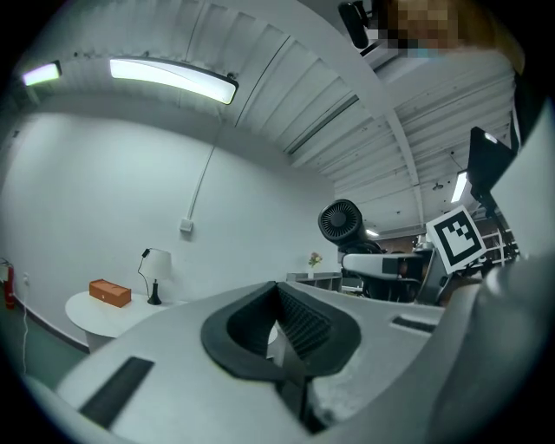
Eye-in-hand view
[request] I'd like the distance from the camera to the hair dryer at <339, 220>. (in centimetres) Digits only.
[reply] 20
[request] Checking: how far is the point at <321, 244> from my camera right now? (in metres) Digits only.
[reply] 1.75
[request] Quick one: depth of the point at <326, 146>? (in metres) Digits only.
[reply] 1.62
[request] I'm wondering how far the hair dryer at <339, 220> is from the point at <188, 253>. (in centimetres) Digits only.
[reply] 109
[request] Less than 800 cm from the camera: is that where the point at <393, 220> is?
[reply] Yes
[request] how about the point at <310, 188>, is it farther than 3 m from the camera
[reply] No
